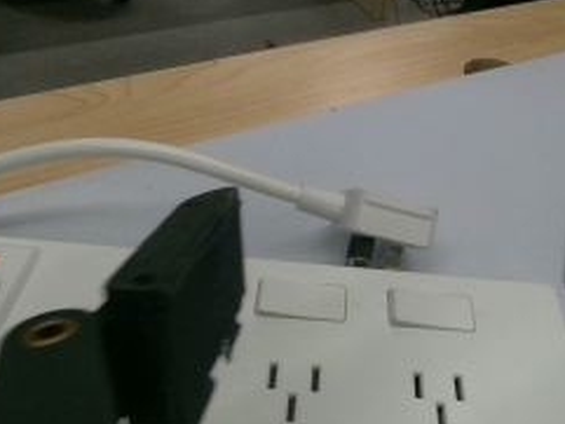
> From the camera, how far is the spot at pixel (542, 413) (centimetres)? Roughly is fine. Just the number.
15
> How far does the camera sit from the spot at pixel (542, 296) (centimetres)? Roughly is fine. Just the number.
17
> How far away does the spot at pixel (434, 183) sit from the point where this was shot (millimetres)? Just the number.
244
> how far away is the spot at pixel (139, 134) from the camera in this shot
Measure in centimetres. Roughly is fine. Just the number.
29
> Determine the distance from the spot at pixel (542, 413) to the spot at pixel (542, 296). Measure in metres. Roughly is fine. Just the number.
0.04
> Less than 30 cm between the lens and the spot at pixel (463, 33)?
Nope.
